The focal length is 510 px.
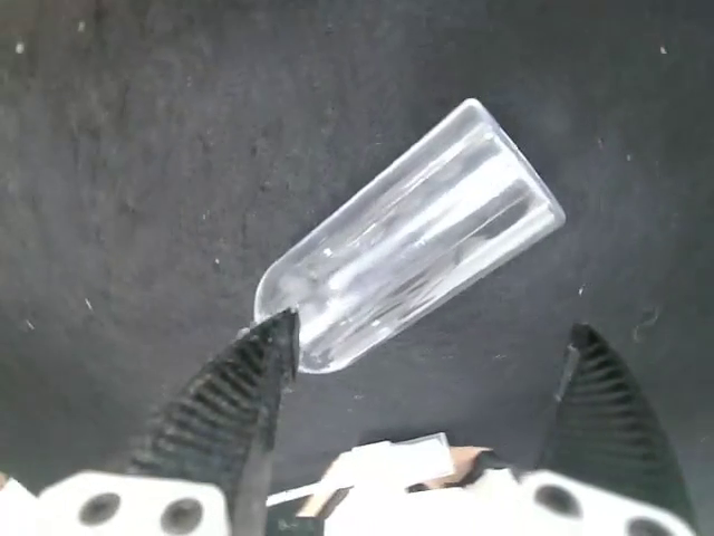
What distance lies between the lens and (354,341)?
0.19m

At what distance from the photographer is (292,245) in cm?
17.3

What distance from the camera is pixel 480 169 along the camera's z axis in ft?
0.51

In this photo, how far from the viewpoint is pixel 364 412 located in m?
0.21

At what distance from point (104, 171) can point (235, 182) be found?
4.2 centimetres

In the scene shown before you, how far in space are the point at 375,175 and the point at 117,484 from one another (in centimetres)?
11.1

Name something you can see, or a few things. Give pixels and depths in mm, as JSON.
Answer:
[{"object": "uncapped bottle", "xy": [413, 251], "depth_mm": 173}]

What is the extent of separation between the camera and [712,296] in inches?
7.05

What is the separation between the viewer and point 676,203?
6.36 inches

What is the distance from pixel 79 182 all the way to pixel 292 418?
0.12 meters

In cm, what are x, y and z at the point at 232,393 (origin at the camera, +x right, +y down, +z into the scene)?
(-2.3, 2.6, 10.1)

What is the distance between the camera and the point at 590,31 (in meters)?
0.14

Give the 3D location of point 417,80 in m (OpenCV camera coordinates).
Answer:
(0.019, -0.051, 0.144)

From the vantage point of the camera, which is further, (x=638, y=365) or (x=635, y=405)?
(x=638, y=365)

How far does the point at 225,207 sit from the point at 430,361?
0.10 metres

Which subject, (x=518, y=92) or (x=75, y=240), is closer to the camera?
(x=518, y=92)

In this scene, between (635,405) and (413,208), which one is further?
(413,208)

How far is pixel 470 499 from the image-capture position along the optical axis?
22.8 centimetres
